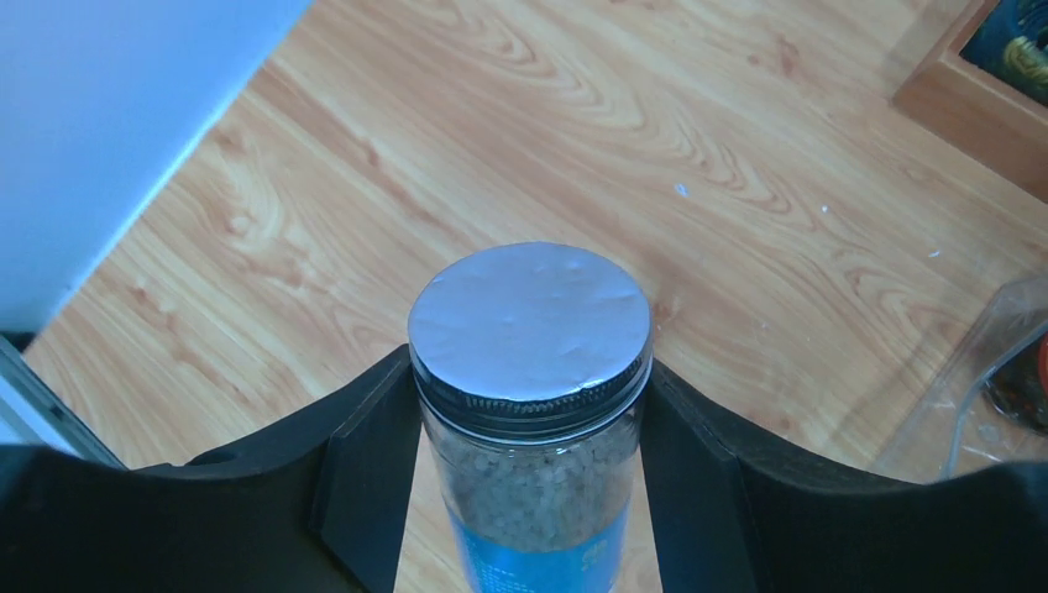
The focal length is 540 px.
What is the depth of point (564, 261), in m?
0.133
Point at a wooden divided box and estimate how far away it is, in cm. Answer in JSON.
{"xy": [962, 104], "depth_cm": 28.1}
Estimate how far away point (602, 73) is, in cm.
34.0
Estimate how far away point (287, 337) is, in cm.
34.2
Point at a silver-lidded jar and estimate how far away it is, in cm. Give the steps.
Position in the image: (529, 321)
Opposite edges: (424, 417), (639, 417)
Size in pixels = 639 - 424 = 215 px
Physical size ≈ 4.9 cm
Depth = focal length * physical size / size in pixels = 540 * 4.9 / 215 = 12.3 cm
